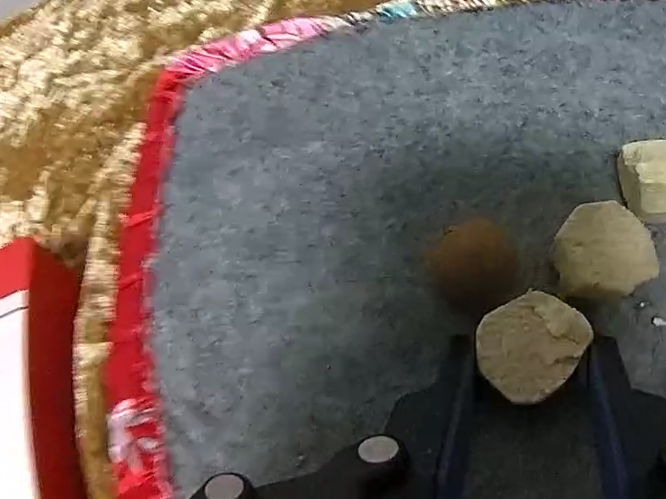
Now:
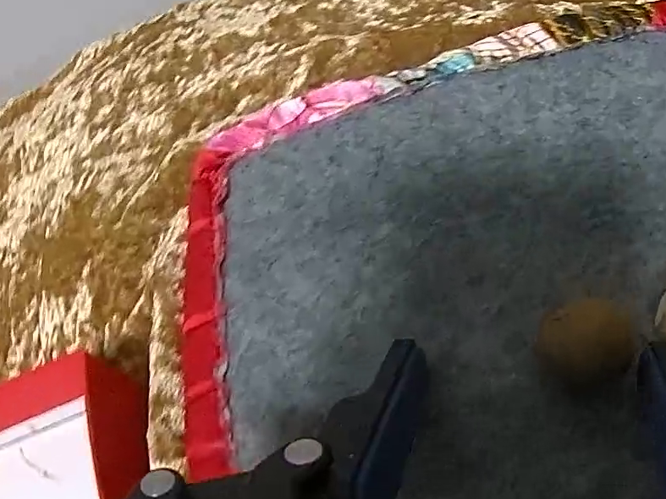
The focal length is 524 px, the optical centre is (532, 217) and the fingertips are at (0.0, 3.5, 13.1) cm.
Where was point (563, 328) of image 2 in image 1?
[451, 243]
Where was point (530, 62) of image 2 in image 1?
[468, 13]
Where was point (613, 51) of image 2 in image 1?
[548, 11]
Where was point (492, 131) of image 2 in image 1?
[422, 70]
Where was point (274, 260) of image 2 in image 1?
[211, 168]
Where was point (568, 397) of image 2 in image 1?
[453, 310]
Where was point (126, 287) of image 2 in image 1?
[78, 191]
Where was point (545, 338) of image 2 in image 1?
[436, 253]
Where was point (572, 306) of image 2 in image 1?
[464, 225]
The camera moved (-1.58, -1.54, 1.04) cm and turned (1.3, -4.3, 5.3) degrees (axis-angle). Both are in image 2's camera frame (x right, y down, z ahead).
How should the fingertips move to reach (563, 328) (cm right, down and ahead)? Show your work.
Match in image 1: (451, 243)
Lens distortion: small
With the camera's turn undone = (451, 243) rotated by (-1.3, 4.3, -5.3) degrees = (494, 260)
Parallax in x = 494 − 563 = -69 px
Pixels from centre = 494 − 532 = -38 px
Depth = (focal length × move right − pixels from centre × move ahead) / parallax = (524 × (-1.58) − (-38) × 1.04) / (-69) = (-827.92 − (-39.52)) / (-69) = -788.4 / (-69) = 11.4 cm
Right of the camera = (x − centre x) × depth / focal length = (563 − 532) × 11.4 / 524 = 0.7 cm
Down from the camera = (y − centre y) × depth / focal length = (328 − 217) × 11.4 / 524 = 2.4 cm
From the fingertips = (right, down, depth) − fingertips = (0.7, 2.4, 11.4) − (0.0, 3.5, 13.1) = (0.7, -1.1, -1.7) cm
Between the fingers? maybe
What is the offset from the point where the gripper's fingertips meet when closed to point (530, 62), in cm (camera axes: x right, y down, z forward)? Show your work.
Match in image 1: (468, 13)
Lens distortion: too large to triangulate
Depth by eye ≈ 17.2 cm
Right of the camera ≈ -0.1 cm
Down from the camera ≈ -5.3 cm
From the fingertips = (right, down, depth) − fingertips = (-0.1, -5.3, 17.2) − (0.0, 3.5, 13.1) = (-0.1, -8.8, 4.1) cm
Between the fingers? no
